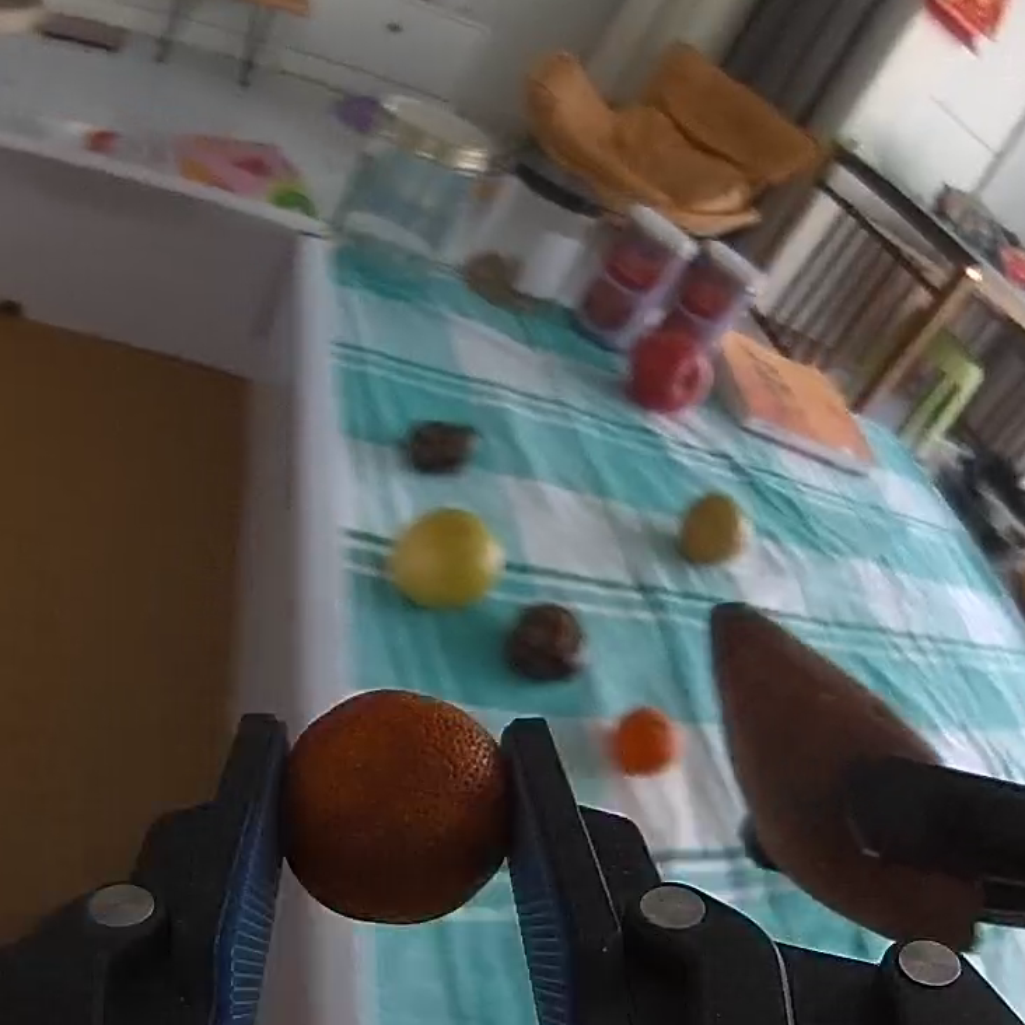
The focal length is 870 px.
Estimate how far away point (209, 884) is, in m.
0.083
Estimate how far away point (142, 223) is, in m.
0.423
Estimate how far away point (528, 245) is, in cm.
69.3
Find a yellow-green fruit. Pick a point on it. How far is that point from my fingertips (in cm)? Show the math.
Where the fingertips would meet: pixel (385, 743), depth ~ 13.1 cm
Yellow-green fruit: pixel (448, 560), depth ~ 41.0 cm
Ahead = object depth - fingertip depth = 41.0 - 13.1 = 27.9 cm
Right of the fingertips ~ 3.0 cm
Down from the fingertips ~ -1.4 cm
Total distance = sqrt(ahead**2 + right**2 + down**2) = sqrt(27.9**2 + 3.0**2 + (-1.4)**2) = 28.1 cm
